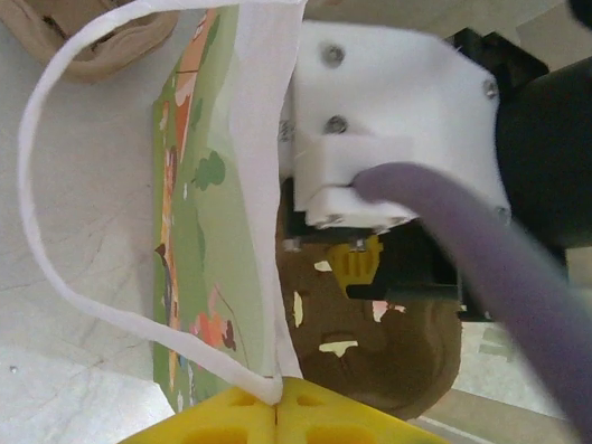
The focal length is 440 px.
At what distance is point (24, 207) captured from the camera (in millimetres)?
281

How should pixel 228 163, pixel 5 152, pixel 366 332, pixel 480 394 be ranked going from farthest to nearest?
pixel 480 394, pixel 5 152, pixel 366 332, pixel 228 163

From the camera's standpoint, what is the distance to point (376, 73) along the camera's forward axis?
0.390 ft

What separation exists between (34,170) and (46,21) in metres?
0.101

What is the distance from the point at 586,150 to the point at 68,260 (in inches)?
11.59

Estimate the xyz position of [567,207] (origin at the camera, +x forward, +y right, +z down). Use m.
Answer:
(0.127, 0.076, -0.004)

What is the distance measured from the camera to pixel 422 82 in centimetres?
12.5

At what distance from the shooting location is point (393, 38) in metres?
0.123

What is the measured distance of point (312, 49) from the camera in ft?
0.372

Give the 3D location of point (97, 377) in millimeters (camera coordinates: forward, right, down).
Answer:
(294, -138, 108)

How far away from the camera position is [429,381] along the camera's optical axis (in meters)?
0.230

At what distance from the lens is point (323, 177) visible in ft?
0.343

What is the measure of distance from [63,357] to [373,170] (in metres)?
0.276

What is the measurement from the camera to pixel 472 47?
0.146 meters

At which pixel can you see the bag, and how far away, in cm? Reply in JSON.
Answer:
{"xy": [221, 213], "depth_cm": 12.4}

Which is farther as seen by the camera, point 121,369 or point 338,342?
point 121,369

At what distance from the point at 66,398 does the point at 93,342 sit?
0.132ft

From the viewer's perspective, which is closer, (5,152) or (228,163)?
(228,163)
